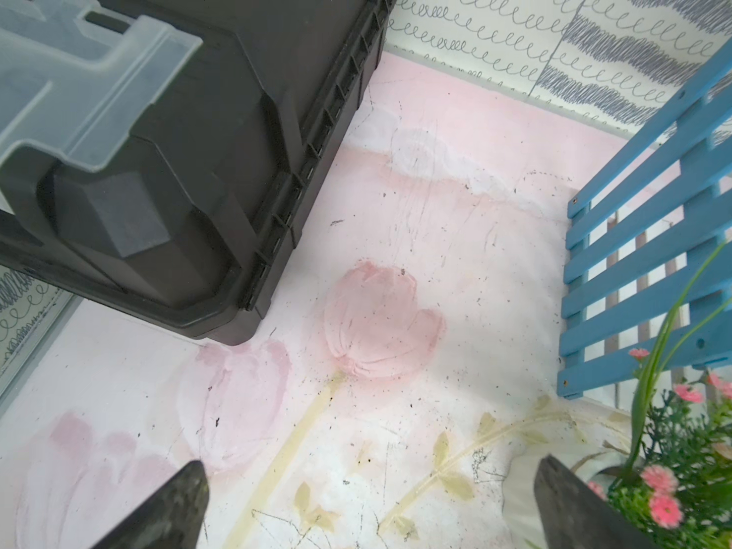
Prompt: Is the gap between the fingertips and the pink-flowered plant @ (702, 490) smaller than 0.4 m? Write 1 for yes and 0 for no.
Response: 1

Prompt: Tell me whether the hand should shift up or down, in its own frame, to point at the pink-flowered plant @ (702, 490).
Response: down

